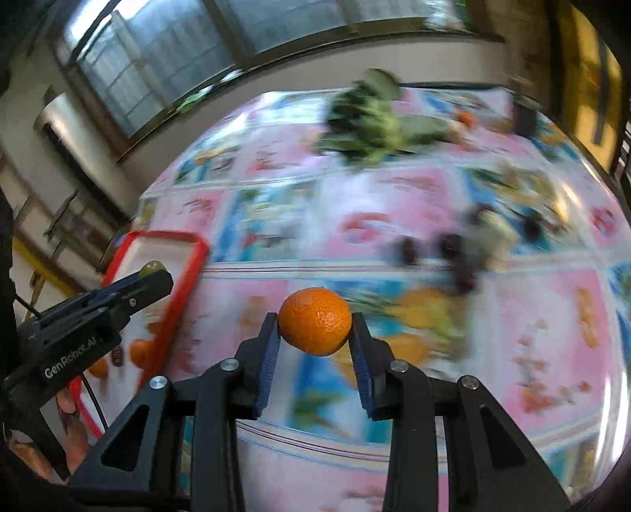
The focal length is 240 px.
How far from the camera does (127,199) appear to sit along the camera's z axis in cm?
136.3

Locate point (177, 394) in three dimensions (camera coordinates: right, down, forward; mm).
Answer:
(-44, 44, 62)

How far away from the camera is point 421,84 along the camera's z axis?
1.219ft

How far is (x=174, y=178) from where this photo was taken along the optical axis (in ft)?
1.149

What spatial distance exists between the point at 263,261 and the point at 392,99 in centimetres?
30.3

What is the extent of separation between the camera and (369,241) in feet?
0.650

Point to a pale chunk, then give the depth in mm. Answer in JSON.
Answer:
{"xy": [489, 236], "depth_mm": 134}

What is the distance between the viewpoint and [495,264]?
14.5cm

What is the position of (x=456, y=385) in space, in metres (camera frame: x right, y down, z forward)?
(0.050, 0.044, 0.066)

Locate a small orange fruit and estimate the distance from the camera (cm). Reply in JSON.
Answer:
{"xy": [466, 117], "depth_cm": 23.6}

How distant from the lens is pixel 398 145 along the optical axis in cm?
25.8

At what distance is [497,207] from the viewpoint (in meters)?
0.170

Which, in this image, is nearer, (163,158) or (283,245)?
(283,245)

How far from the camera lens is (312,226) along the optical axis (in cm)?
23.1

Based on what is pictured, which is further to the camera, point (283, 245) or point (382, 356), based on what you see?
point (283, 245)

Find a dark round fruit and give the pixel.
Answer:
[532, 229]

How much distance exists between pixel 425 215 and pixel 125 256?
40.8 cm

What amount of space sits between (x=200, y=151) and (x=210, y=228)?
0.180m

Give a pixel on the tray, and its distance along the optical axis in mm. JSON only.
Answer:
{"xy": [185, 284], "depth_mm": 219}

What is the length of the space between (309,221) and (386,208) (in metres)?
0.075

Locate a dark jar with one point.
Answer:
[525,114]

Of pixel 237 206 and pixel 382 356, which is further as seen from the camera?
pixel 237 206
